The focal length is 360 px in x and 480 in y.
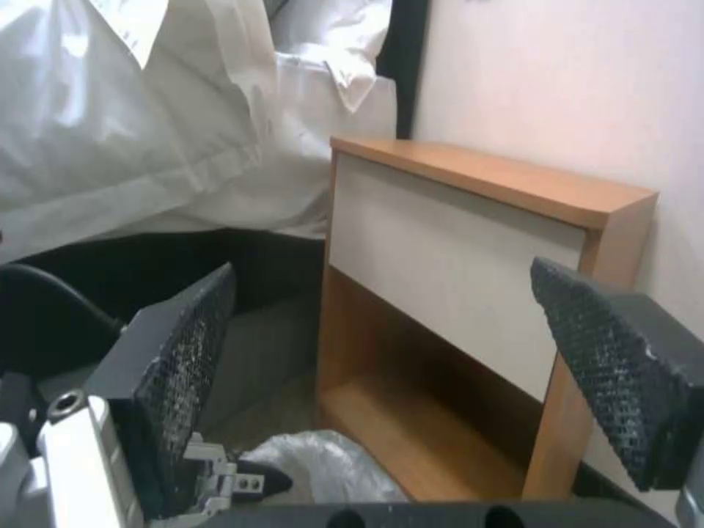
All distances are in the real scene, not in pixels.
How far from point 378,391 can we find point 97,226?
53.1cm

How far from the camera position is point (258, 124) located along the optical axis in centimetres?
46.2

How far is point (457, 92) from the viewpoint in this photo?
29.72 inches

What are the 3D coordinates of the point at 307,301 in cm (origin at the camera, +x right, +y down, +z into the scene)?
(-10.2, 6.1, 79.1)

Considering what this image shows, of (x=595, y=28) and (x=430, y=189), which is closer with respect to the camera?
(x=430, y=189)

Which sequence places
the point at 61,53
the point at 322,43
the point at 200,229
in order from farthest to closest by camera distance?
the point at 322,43 → the point at 200,229 → the point at 61,53

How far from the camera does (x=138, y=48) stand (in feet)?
1.077

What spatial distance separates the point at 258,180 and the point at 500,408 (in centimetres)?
58.4

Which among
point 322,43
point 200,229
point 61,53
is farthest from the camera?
point 322,43

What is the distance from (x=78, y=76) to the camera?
35.8cm

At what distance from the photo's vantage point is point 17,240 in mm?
363

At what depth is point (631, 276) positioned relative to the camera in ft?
1.759

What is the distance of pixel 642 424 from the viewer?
77mm

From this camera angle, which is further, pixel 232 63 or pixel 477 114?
pixel 477 114

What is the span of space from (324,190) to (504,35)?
0.415 m

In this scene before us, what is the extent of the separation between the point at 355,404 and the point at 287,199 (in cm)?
32.4

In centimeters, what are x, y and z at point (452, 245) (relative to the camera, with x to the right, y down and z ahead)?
(12.3, -1.8, 44.4)

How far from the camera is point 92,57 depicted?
0.363m

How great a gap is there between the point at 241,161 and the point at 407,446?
0.452 m

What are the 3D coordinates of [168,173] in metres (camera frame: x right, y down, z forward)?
(-0.228, -0.084, 0.435)

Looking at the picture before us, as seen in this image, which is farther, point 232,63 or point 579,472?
point 579,472

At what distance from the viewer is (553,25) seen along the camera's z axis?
626mm

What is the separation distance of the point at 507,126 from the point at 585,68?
0.142 metres
